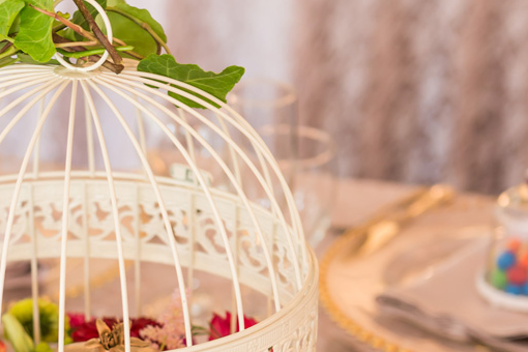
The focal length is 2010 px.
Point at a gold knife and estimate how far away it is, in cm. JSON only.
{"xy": [399, 218], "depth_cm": 149.2}
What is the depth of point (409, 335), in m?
1.333
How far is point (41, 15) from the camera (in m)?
0.931
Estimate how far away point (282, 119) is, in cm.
135.3
